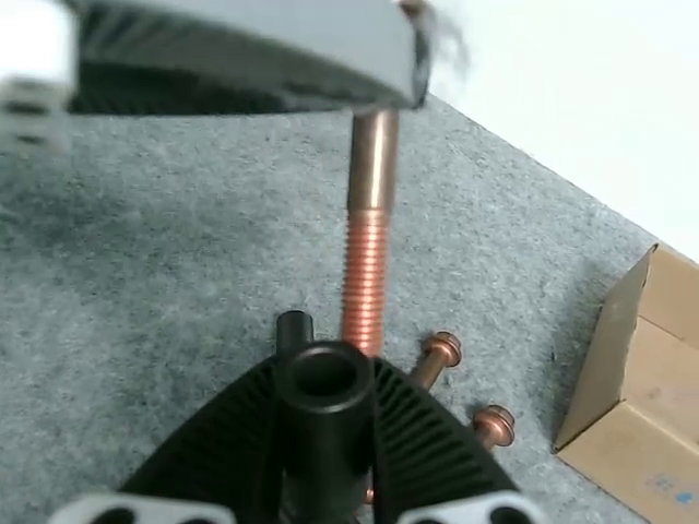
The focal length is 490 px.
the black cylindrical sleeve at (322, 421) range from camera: 9.1cm
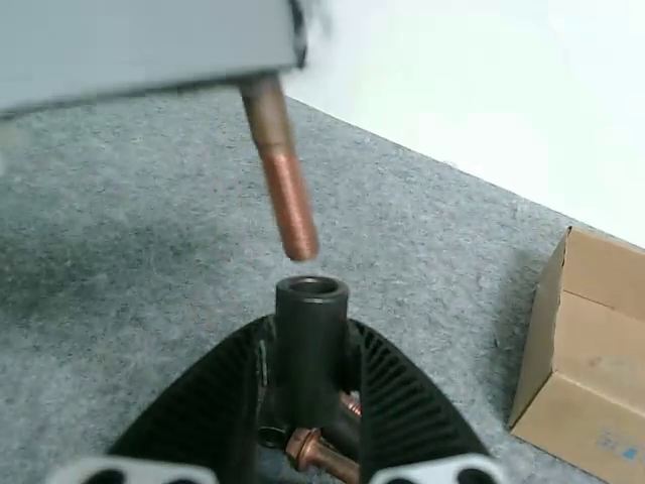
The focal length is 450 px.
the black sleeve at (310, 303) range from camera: 10.6cm
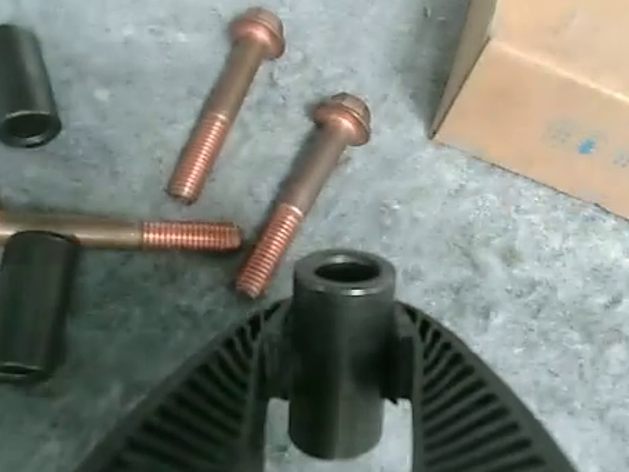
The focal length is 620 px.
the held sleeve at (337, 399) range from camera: 11.8cm
